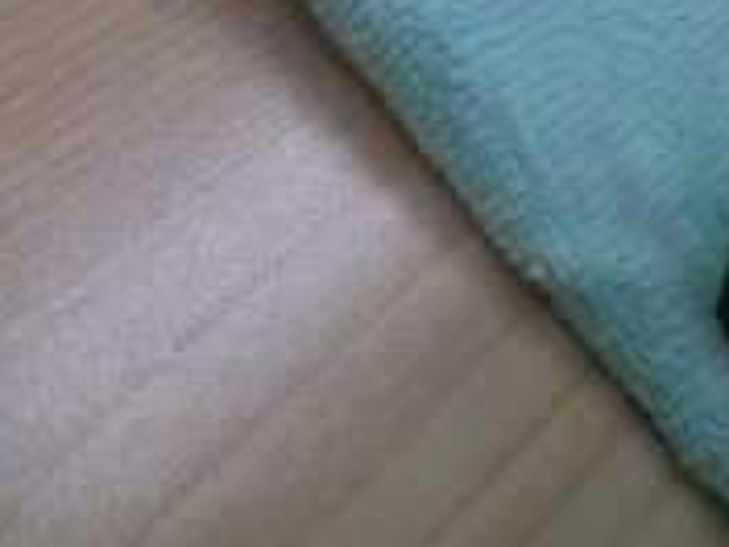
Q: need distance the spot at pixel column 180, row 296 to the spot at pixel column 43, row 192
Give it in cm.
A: 2.0 centimetres.
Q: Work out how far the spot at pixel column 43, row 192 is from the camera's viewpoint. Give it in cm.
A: 9.8 centimetres.
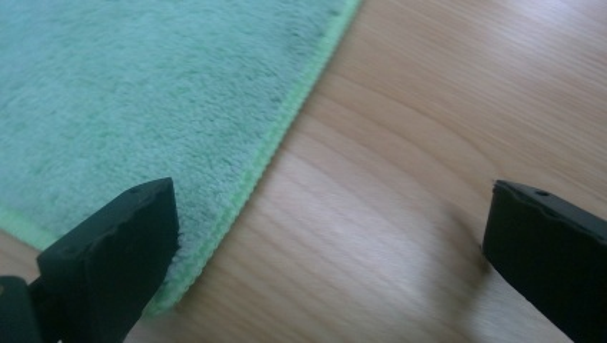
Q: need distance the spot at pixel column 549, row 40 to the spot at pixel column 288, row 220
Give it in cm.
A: 13.8 centimetres.
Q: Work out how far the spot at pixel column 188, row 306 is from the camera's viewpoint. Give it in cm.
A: 9.3 centimetres.
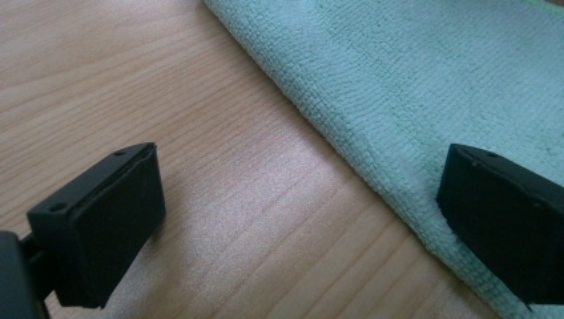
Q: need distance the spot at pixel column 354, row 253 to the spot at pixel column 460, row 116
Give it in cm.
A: 6.1 centimetres.
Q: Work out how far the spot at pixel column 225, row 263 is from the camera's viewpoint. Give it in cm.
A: 9.0 centimetres.
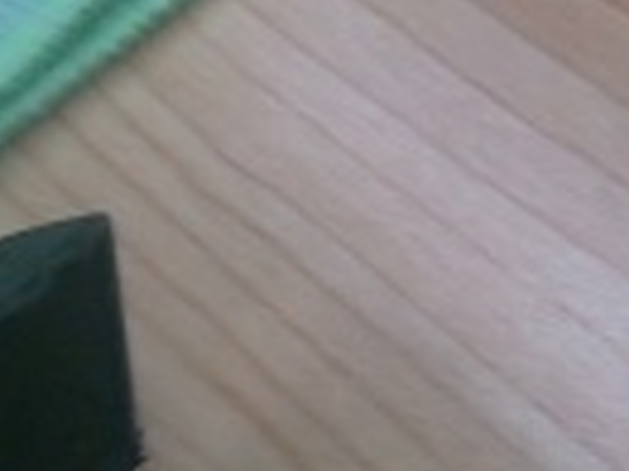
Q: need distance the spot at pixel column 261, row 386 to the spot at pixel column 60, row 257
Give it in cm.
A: 4.0 centimetres.
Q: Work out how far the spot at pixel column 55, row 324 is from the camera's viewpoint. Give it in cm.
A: 8.1 centimetres.
